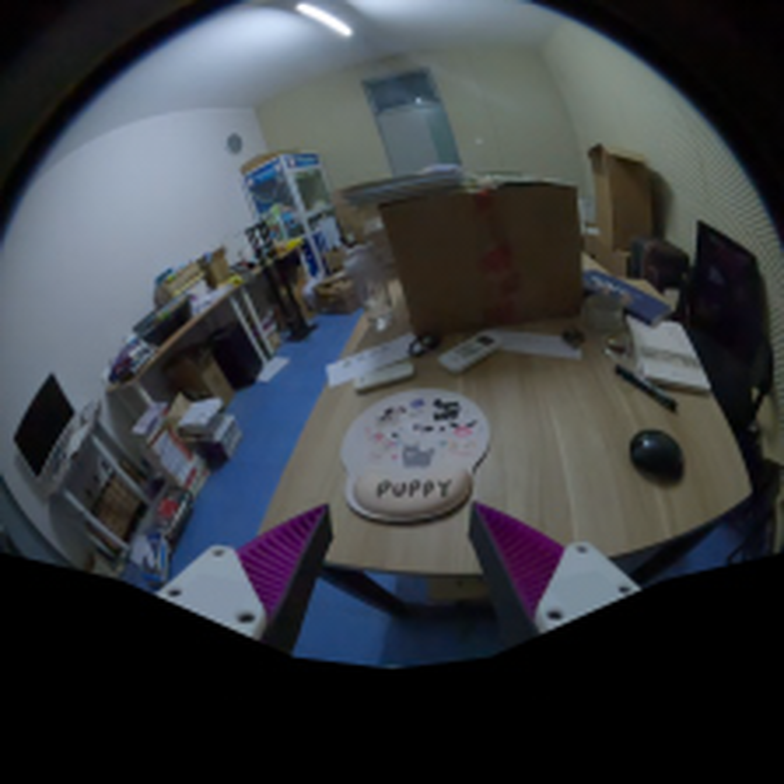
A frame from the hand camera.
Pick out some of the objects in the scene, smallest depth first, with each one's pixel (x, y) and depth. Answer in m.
cardboard box: [509, 253]; 0.544 m
white paper sheet: [537, 344]; 0.579 m
white remote control: [477, 348]; 0.590 m
white remote control: [397, 372]; 0.604 m
clear plastic bottle: [365, 271]; 0.690 m
white paper sheet: [393, 351]; 0.694 m
cardboard box: [194, 372]; 1.834 m
cardboard box: [183, 278]; 1.852 m
cardboard box: [215, 267]; 2.099 m
cardboard box: [337, 295]; 2.727 m

